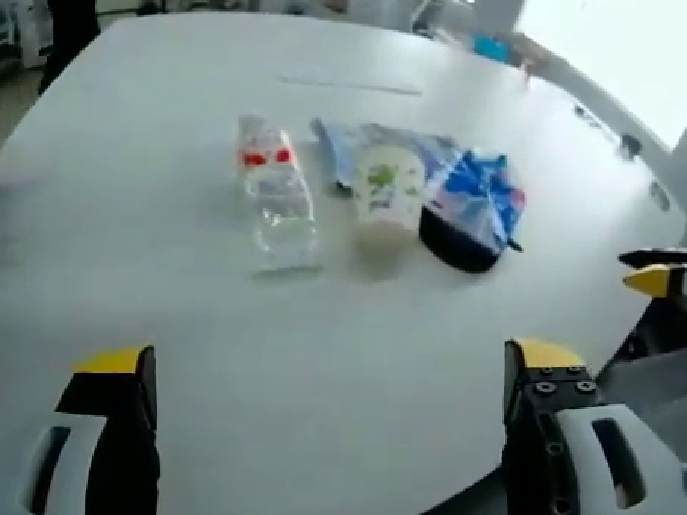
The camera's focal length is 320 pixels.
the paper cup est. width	5.9 centimeters.
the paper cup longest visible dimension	8.4 centimeters.
